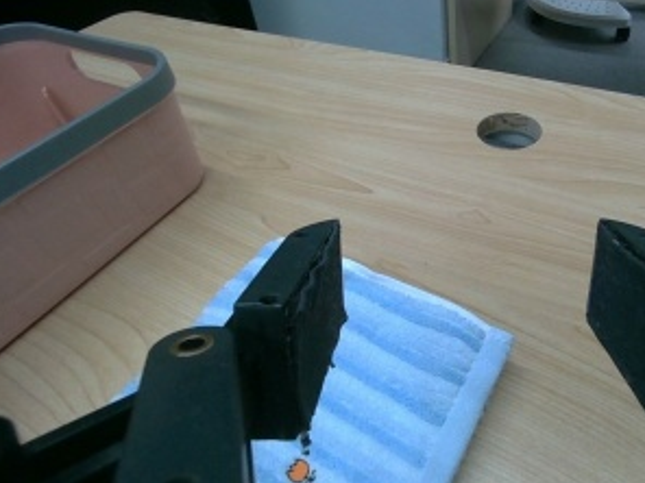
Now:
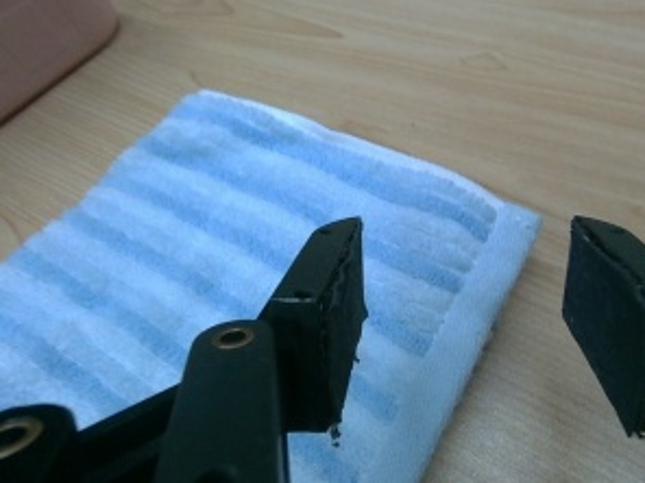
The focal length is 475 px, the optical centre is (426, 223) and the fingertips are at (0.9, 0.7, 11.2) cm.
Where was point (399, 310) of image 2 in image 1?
[425, 397]
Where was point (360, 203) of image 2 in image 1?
[396, 323]
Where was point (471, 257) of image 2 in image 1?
[470, 362]
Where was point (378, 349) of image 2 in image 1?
[411, 422]
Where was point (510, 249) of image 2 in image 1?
[495, 357]
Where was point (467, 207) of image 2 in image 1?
[467, 330]
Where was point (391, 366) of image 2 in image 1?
[420, 433]
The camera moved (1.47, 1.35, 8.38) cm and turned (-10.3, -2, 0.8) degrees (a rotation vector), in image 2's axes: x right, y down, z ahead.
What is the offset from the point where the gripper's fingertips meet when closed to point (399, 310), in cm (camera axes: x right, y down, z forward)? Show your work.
Same point in image 1: (425, 397)
Lens distortion: small
Corrected for the turn = (425, 397) rotated by (10.3, 2, -0.8) degrees = (443, 305)
Shift in x = 443 − 399 = 44 px
Pixels from centre = 443 − 426 = 17 px
Depth = (focal length × move right − pixels from centre × move ahead) ÷ shift = (475 × 1.47 − 17 × 8.38) ÷ 44 = (698.25 − 142.46) ÷ 44 = 555.79 ÷ 44 = 12.6 cm
Right of the camera = (x − centre x) × depth ÷ focal length = (399 − 426) × 12.6 ÷ 475 = -0.7 cm
Down from the camera = (y − centre y) × depth ÷ focal length = (310 − 223) × 12.6 ÷ 475 = 2.3 cm
Offset = (right, down, depth) − fingertips = (-0.7, 2.3, 12.6) − (0.9, 0.7, 11.2) = (-1.6, 1.6, 1.4) cm
If I closed now, would that point be between the fingertips? no
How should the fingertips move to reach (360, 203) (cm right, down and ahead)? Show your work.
Same point in image 1: (396, 323)
Lens distortion: small
Corrected for the turn = (396, 323) rotated by (10.3, 2, -0.8) degrees = (414, 236)
Shift in x = 414 − 360 = 54 px
Pixels from centre = 414 − 426 = -12 px
Depth = (focal length × move right − pixels from centre × move ahead) ÷ shift = (475 × 1.47 − (-12) × 8.38) ÷ 54 = (698.25 − (-100.56)) ÷ 54 = 798.81 ÷ 54 = 14.8 cm
Right of the camera = (x − centre x) × depth ÷ focal length = (360 − 426) × 14.8 ÷ 475 = -2.1 cm
Down from the camera = (y − centre y) × depth ÷ focal length = (203 − 223) × 14.8 ÷ 475 = -0.6 cm
Offset = (right, down, depth) − fingertips = (-2.1, -0.6, 14.8) − (0.9, 0.7, 11.2) = (-3.0, -1.3, 3.6) cm
If I closed now, would that point be between the fingertips? no
